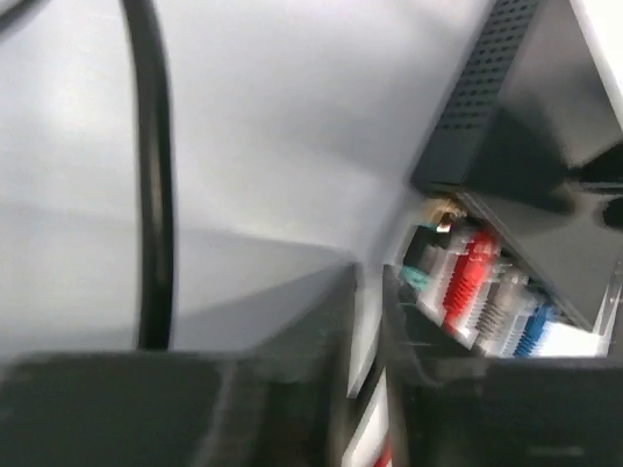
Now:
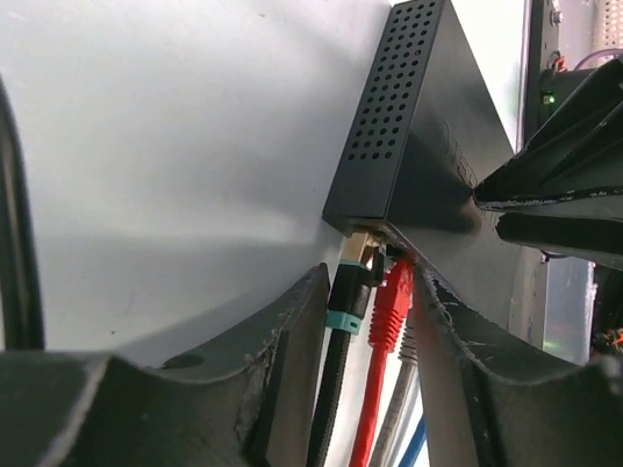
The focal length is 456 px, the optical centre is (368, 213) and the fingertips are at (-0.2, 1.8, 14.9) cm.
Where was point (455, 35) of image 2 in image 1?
[563, 10]
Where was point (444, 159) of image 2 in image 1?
[538, 136]
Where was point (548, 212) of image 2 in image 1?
out of view
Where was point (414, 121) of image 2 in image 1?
[504, 95]
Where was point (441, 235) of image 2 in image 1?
[525, 211]
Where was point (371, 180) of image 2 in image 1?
[453, 148]
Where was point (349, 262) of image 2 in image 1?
[423, 224]
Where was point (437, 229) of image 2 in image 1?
[521, 204]
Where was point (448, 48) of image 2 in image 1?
[553, 23]
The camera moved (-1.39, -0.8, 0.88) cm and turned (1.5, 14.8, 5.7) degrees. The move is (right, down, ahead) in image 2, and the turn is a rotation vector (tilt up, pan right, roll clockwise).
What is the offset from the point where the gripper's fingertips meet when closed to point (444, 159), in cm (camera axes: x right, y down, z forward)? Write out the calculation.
Match in image 1: (538, 136)
Lens distortion: small
Corrected for the turn = (538, 136) rotated by (-1.5, -14.8, -5.7) degrees = (406, 142)
Shift in x = 406 - 444 = -38 px
Pixels from centre = 406 - 368 = 38 px
Depth = (focal length * move right - pixels from centre * move ahead) / shift = (456 * (-1.39) - 38 * 0.88) / (-38) = (-633.84 - 33.44) / (-38) = -667.28 / (-38) = 17.6 cm
Right of the camera = (x - centre x) * depth / focal length = (444 - 368) * 17.6 / 456 = 2.9 cm
Down from the camera = (y - centre y) * depth / focal length = (159 - 213) * 17.6 / 456 = -2.1 cm
Offset = (right, down, depth) - fingertips = (2.9, -2.1, 17.6) - (-0.2, 1.8, 14.9) = (3.1, -3.9, 2.7) cm
Would the fingertips close on that exact spot? no
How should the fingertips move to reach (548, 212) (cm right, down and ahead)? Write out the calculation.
Match in image 1: out of view, so can't triangulate
Depth ~ 17.5 cm
Right of the camera = (x - centre x) * depth / focal length = (548 - 368) * 17.5 / 456 = 6.9 cm
Down from the camera = (y - centre y) * depth / focal length = (212 - 213) * 17.5 / 456 = 0.0 cm
Offset = (right, down, depth) - fingertips = (6.9, 0.0, 17.5) - (-0.2, 1.8, 14.9) = (7.1, -1.8, 2.6) cm
Would the fingertips close on that exact spot? no
